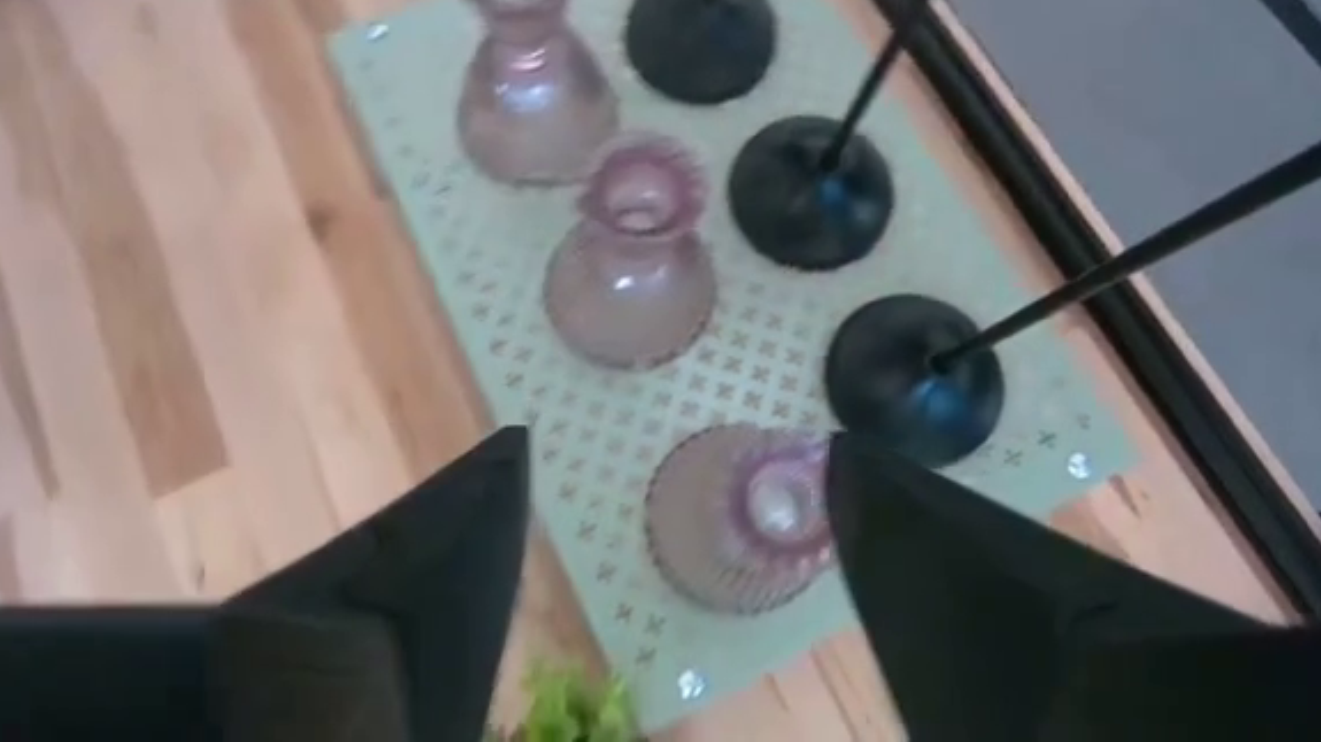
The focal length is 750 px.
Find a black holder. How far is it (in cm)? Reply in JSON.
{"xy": [917, 407], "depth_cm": 27.9}
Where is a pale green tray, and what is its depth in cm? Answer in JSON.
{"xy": [612, 419], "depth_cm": 28.9}
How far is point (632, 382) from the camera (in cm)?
29.3
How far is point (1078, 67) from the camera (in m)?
1.51
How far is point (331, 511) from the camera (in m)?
0.41
